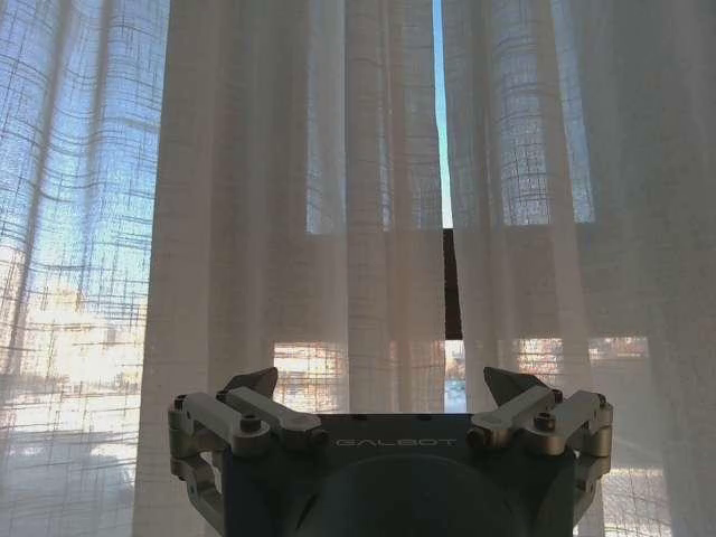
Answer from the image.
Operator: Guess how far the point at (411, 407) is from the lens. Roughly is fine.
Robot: 38 centimeters
